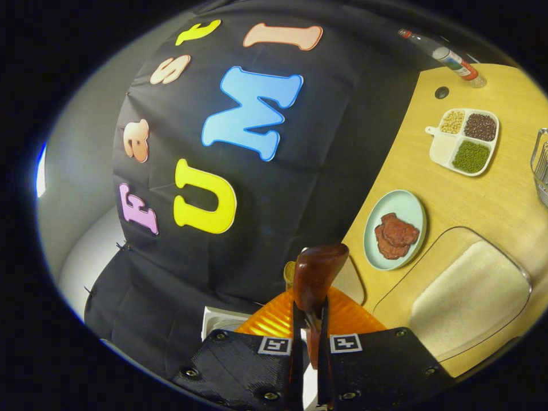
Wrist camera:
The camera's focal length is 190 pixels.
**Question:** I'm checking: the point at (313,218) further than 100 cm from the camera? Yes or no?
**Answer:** No

